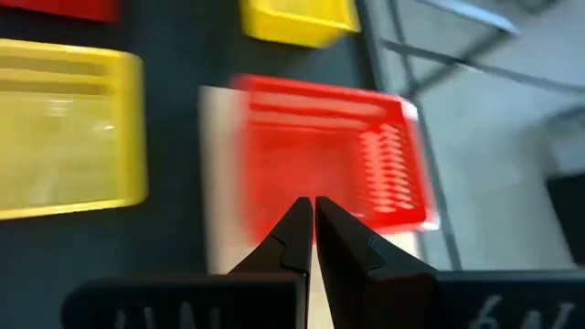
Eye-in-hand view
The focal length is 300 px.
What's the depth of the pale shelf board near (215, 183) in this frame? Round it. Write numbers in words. Twenty-three centimetres
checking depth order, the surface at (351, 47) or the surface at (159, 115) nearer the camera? The surface at (159, 115)
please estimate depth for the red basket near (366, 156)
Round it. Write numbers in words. Twenty-nine centimetres
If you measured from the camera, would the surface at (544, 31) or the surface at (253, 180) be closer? The surface at (253, 180)
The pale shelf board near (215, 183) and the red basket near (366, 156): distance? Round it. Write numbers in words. Fourteen centimetres
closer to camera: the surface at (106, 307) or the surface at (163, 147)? The surface at (106, 307)
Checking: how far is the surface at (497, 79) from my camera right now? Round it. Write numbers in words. Two hundred four centimetres
